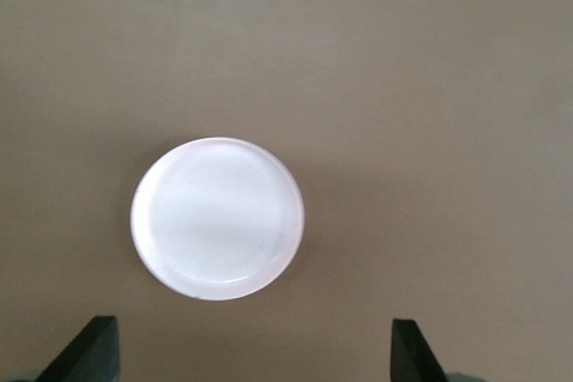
Query: How much more forward travel do the fingers need to be level with the pink plate at x=217, y=217, in millimeters? Digits only.
Result: 357
Query: What direction, left or right, puts the gripper in line with the pink plate at x=217, y=217?
Result: left
